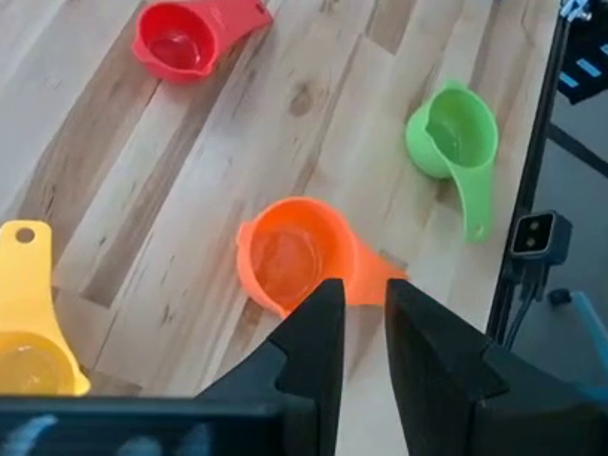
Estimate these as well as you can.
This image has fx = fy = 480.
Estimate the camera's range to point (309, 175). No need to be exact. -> Depth: 42 cm.
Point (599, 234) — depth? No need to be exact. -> It's roughly 172 cm from the lens.
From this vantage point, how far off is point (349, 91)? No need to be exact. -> Looks like 45 cm.
